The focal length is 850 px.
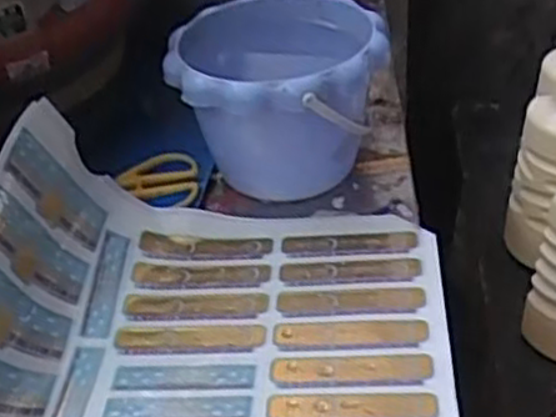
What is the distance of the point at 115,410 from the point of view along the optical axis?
0.488 metres

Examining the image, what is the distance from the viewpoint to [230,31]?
678 millimetres

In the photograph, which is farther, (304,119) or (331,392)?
(304,119)

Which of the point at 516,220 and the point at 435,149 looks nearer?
the point at 516,220

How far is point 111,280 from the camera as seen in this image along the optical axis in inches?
22.45

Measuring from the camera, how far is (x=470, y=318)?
132.5cm

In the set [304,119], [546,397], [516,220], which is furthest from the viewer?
[516,220]

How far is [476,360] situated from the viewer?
51.54 inches

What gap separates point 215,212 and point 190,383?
0.158m

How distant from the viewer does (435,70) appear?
4.235ft

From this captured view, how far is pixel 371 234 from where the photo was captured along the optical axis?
0.596 m

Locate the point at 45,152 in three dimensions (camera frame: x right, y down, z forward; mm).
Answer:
(-144, -34, 530)

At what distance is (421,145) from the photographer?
1.327 metres

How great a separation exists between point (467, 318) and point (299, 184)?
2.560 feet

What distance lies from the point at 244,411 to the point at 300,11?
12.64 inches

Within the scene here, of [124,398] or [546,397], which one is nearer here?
[124,398]

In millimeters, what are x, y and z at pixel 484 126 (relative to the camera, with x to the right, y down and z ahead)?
(318, -126, 1306)

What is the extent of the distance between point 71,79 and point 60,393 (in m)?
0.229

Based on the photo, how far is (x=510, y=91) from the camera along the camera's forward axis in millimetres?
1285

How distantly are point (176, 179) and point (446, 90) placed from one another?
28.77 inches

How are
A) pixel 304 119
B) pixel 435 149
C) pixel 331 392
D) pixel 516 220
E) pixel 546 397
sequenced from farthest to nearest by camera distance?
pixel 435 149, pixel 516 220, pixel 546 397, pixel 304 119, pixel 331 392

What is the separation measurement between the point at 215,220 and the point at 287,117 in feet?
0.349

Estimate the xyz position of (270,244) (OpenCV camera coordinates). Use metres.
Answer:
(-0.005, 0.025, 0.600)
